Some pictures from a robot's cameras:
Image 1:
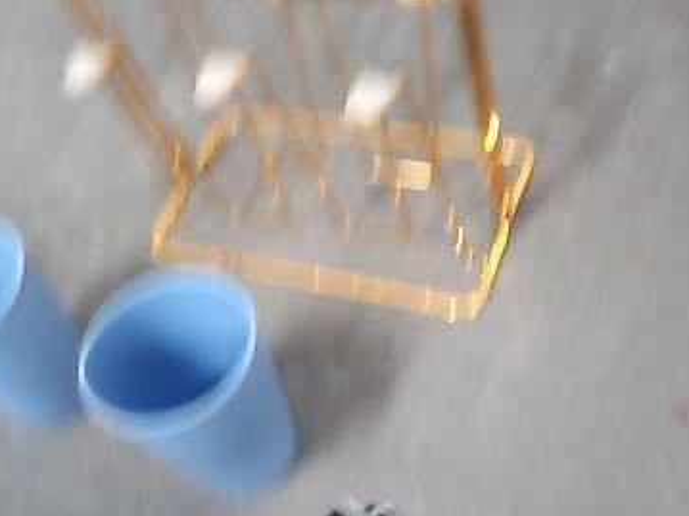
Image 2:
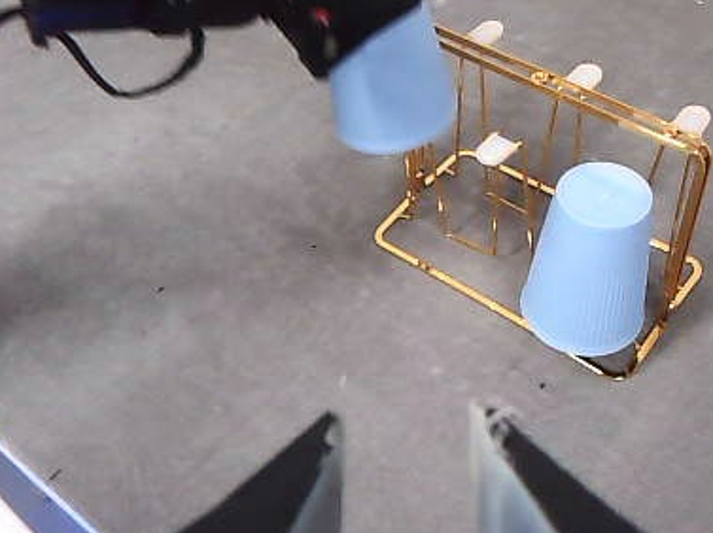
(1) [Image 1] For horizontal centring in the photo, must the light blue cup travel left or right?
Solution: Right
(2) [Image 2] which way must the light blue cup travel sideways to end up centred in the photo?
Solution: Left
